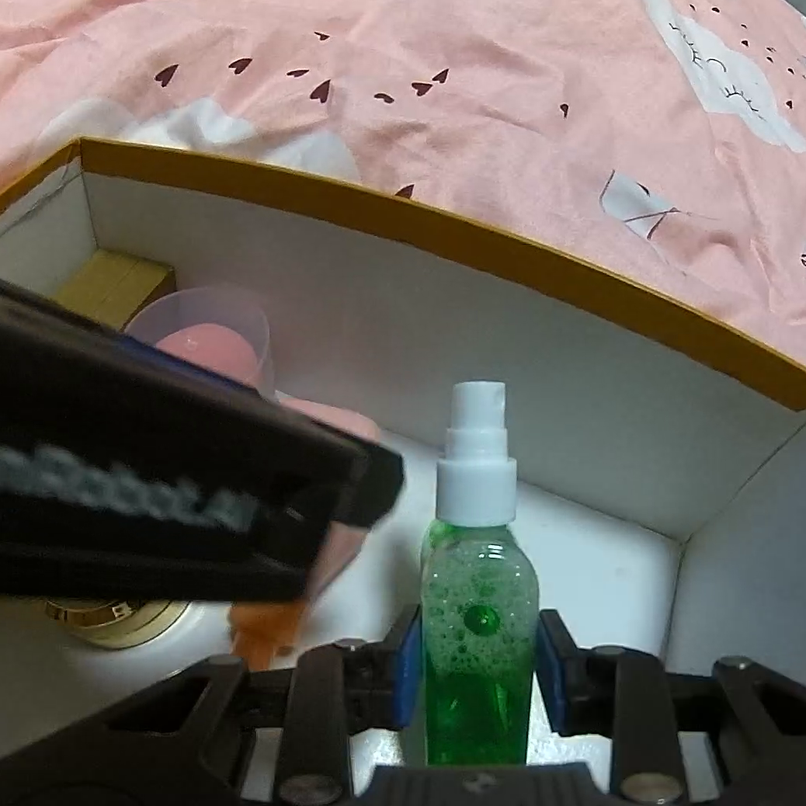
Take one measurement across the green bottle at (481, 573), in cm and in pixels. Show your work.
True size ≈ 2.5 cm
Endpoints: (423, 573), (534, 573)
Size in the image = 534 − 423 = 111 px
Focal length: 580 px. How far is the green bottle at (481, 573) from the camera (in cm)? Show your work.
Distance = focal length × true size / size in the image = 580 × 2.5 / 111 = 13.1 cm
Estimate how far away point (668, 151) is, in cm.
36.0
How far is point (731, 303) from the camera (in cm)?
27.2
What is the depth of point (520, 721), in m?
0.13
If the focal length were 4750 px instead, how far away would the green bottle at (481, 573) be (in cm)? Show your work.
Distance = focal length × true size / size in the image = 4750 × 2.5 / 111 = 107.0 cm
